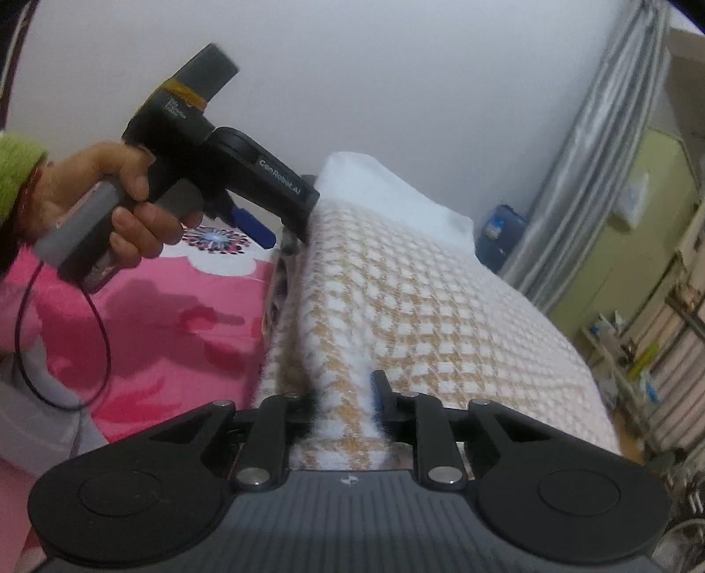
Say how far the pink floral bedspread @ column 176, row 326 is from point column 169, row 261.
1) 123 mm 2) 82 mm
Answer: 1) 123 mm
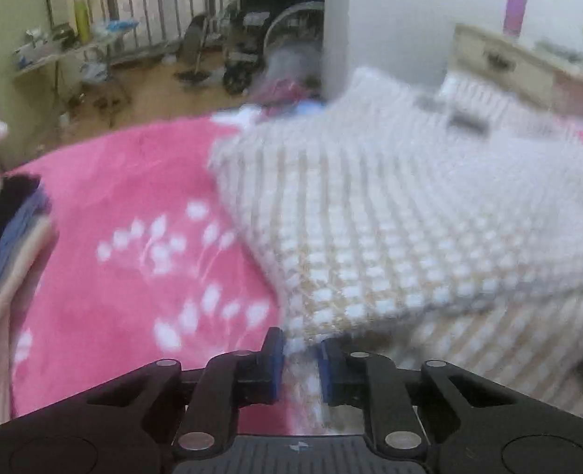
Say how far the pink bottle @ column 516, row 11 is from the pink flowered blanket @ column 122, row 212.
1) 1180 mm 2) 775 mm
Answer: 1) 1180 mm
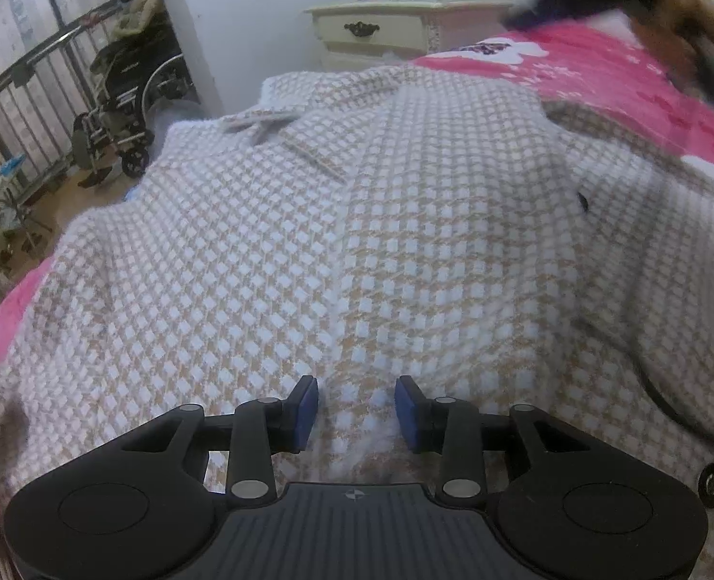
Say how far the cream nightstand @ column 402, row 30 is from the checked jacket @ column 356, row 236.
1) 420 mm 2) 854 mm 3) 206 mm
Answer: 2) 854 mm
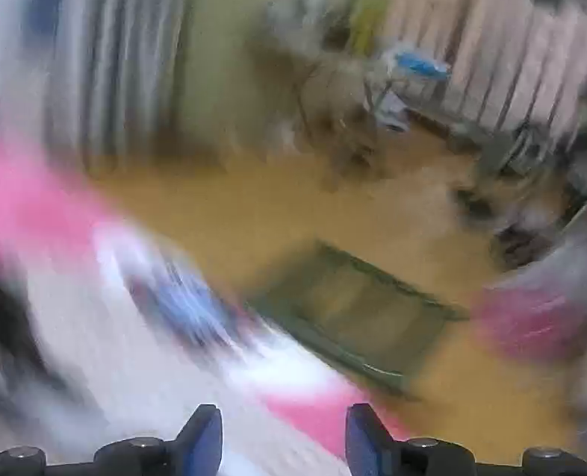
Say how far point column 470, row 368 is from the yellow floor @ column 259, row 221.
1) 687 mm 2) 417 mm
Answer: 1) 687 mm
